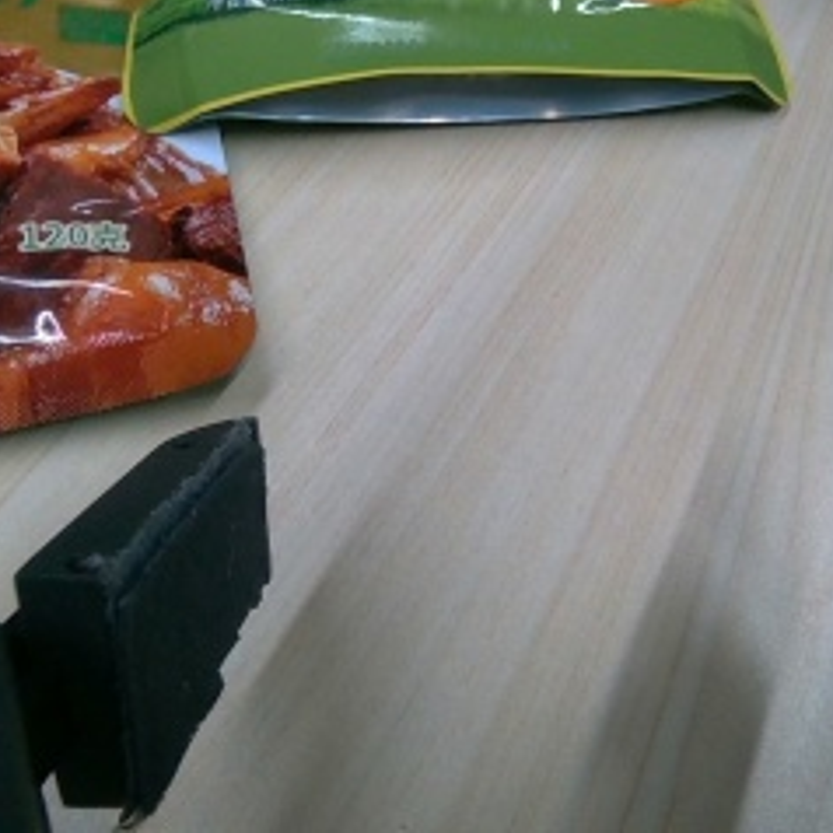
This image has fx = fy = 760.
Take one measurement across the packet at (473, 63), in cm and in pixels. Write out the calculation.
Actual size ~ 14.7 cm
Endpoints: (127, 63), (782, 63)
Apparent size = 782 - 127 = 655 px
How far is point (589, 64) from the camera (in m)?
0.16
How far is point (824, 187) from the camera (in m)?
0.17
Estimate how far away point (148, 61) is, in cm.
16.0
